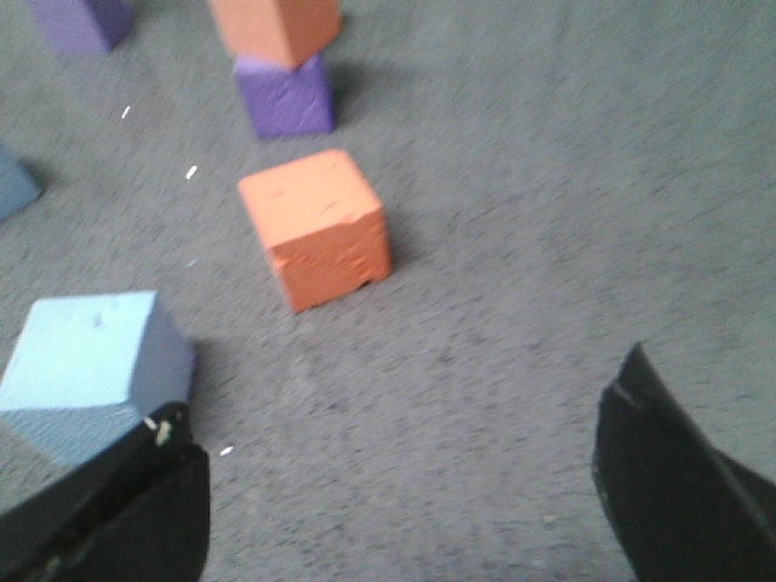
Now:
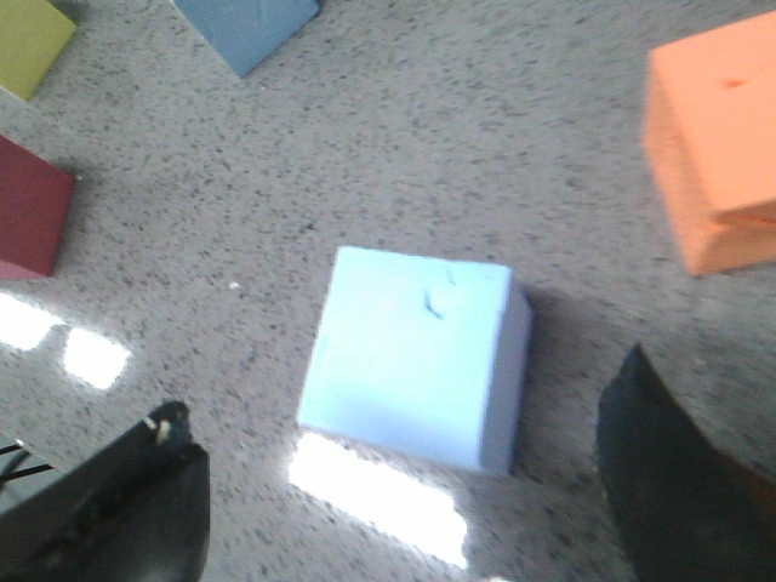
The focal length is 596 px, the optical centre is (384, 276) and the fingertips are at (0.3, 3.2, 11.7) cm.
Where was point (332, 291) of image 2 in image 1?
[26, 328]
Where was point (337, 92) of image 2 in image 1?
[53, 242]
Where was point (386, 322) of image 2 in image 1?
[65, 337]
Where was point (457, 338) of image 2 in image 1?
[115, 336]
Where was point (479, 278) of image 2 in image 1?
[134, 301]
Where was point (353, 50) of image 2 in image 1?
[67, 216]
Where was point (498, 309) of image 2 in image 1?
[145, 316]
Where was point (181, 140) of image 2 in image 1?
out of view
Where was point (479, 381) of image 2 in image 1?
[129, 356]
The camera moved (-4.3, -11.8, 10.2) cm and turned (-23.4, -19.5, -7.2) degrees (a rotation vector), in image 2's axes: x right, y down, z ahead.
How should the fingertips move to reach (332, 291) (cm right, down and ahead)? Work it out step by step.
In image 1: (26, 328)
Lens distortion: small
Corrected for the turn = (26, 328) rotated by (23.4, 19.5, 7.2) degrees = (263, 54)
Shift in y = 54 − 291 = -237 px
Pixels from centre = 54 − 276 = -222 px
Depth = (focal length × move down − pixels from centre × move ahead) / shift = (596 × (-11.8) − (-222) × 10.2) / (-237) = (-7032.8 − (-2264.4)) / (-237) = -4768.4 / (-237) = 20.1 cm
Right of the camera = (x − centre x) × depth / focal length = (332 − 384) × 20.1 / 596 = -1.8 cm
Down from the camera = (y − centre y) × depth / focal length = (291 − 276) × 20.1 / 596 = 0.5 cm
Offset = (right, down, depth) − fingertips = (-1.8, 0.5, 20.1) − (0.3, 3.2, 11.7) = (-2.1, -2.7, 8.4) cm
Would the fingertips close on that exact spot? no
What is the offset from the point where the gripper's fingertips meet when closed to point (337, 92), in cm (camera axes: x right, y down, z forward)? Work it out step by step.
In image 1: (53, 242)
Lens distortion: small
Corrected for the turn = (53, 242) rotated by (23.4, 19.5, 7.2) degrees = (284, -35)
Shift in y = -35 − 92 = -127 px
Pixels from centre = -35 − 276 = -311 px
Depth = (focal length × move down − pixels from centre × move ahead) / shift = (596 × (-11.8) − (-311) × 10.2) / (-127) = (-7032.8 − (-3172.2)) / (-127) = -3860.6 / (-127) = 30.4 cm
Right of the camera = (x − centre x) × depth / focal length = (337 − 384) × 30.4 / 596 = -2.4 cm
Down from the camera = (y − centre y) × depth / focal length = (92 − 276) × 30.4 / 596 = -9.4 cm
Offset = (right, down, depth) − fingertips = (-2.4, -9.4, 30.4) − (0.3, 3.2, 11.7) = (-2.7, -12.6, 18.7) cm
Would the fingertips close on that exact spot? no
